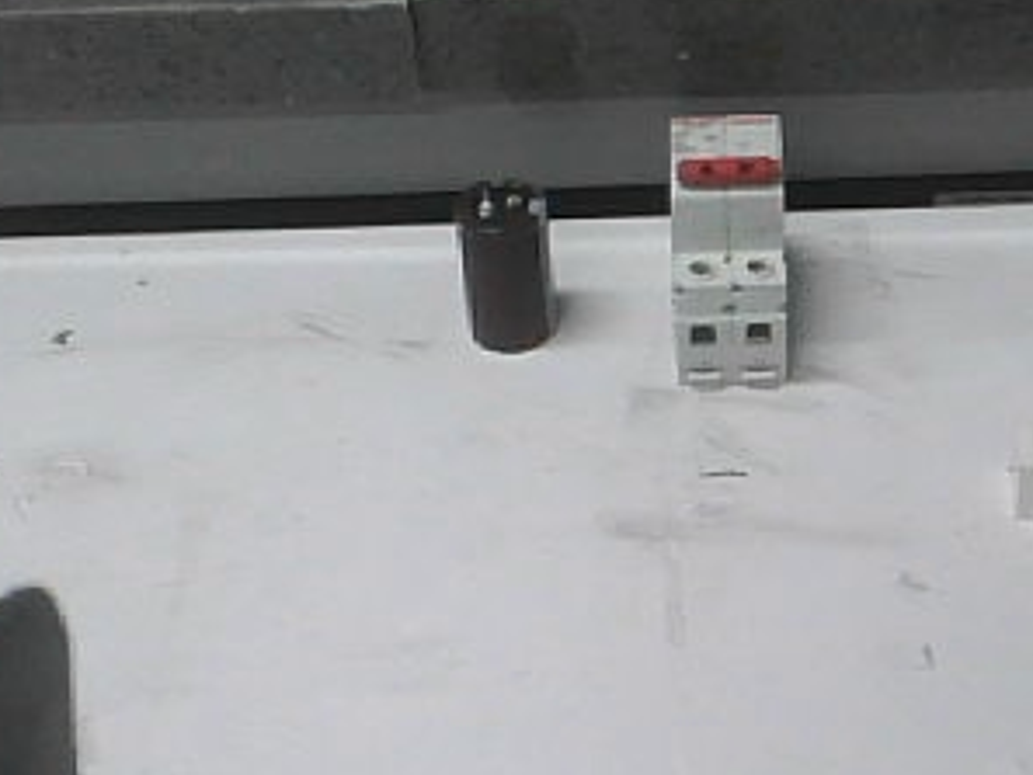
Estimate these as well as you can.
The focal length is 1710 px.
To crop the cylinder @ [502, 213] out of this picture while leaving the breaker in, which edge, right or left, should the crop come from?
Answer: left
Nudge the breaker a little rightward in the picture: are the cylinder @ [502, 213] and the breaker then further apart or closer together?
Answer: further apart
